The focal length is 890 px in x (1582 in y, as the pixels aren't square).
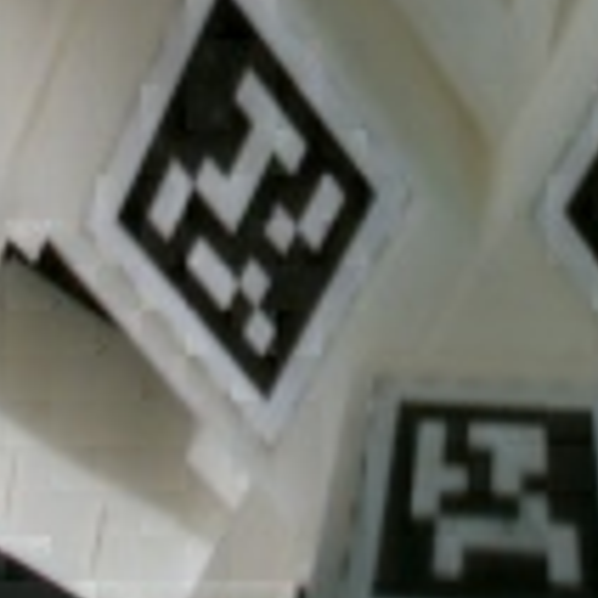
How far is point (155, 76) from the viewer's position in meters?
0.09

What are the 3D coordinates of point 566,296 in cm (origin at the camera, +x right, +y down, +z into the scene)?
(2.8, 0.0, 9.2)

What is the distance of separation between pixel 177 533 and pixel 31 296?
49 millimetres

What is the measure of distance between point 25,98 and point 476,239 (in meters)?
0.05

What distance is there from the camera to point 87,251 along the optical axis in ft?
0.33

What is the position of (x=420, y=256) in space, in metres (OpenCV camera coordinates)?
(0.013, -0.002, 0.094)

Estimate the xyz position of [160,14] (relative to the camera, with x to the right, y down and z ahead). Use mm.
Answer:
(-14, -16, 91)

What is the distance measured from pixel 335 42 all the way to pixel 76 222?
0.03 m

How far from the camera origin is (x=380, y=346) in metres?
0.10

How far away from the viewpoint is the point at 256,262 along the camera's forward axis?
0.10 m

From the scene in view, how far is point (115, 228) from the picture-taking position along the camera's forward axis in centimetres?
9.9

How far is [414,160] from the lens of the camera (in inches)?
3.60

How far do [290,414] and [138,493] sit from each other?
0.10 metres

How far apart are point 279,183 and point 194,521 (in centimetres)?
11.1

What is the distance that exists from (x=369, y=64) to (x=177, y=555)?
121mm

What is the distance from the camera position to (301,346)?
3.94 inches

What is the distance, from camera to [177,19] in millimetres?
91

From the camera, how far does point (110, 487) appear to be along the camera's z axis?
0.652 ft

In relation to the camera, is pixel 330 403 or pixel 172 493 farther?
pixel 172 493

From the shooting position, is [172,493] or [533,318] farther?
[172,493]

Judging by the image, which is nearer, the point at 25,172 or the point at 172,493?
the point at 25,172
